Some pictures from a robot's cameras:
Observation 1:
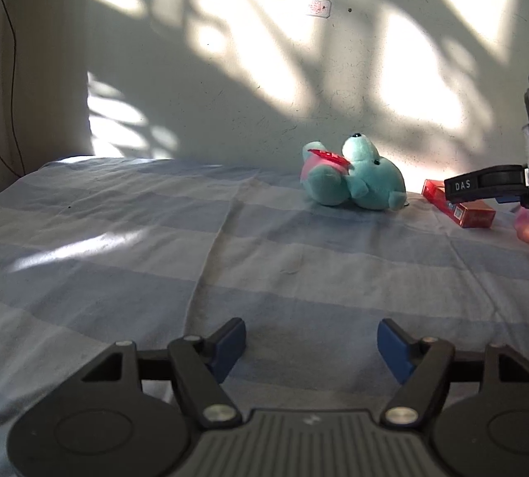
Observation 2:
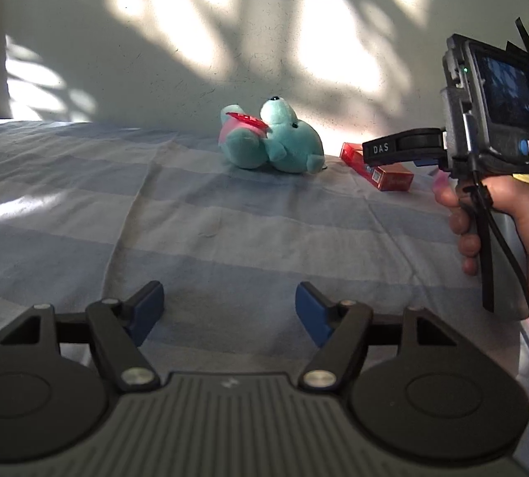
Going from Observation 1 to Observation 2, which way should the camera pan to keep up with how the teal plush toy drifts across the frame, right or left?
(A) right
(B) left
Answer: B
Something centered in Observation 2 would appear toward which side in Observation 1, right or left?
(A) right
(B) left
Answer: A
